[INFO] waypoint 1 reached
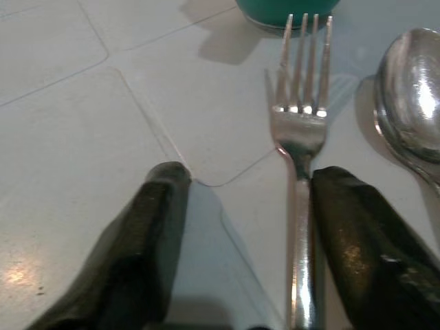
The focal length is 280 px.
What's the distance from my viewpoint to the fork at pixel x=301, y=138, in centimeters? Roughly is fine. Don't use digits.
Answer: Eleven centimetres.
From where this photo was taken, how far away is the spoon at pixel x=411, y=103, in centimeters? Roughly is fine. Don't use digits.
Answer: Eleven centimetres.
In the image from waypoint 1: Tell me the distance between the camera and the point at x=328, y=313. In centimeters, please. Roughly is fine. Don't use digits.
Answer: Eight centimetres.
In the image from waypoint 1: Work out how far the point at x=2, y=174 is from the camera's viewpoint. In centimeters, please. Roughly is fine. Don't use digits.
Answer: Eleven centimetres.
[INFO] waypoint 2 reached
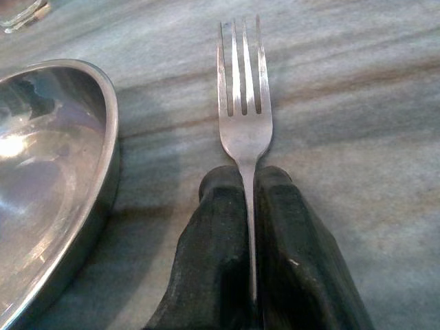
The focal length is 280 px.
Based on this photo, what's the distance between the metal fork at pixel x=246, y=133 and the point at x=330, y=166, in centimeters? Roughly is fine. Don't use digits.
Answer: Four centimetres.
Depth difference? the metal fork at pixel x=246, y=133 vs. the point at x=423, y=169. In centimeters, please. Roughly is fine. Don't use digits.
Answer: Three centimetres.
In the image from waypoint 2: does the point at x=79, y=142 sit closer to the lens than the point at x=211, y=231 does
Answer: No.
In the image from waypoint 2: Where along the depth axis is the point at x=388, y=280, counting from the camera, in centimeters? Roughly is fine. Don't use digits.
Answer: Eight centimetres.
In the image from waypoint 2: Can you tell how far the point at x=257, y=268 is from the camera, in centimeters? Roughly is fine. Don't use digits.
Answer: Eight centimetres.
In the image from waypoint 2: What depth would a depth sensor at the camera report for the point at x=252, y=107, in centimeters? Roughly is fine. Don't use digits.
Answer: Thirteen centimetres.
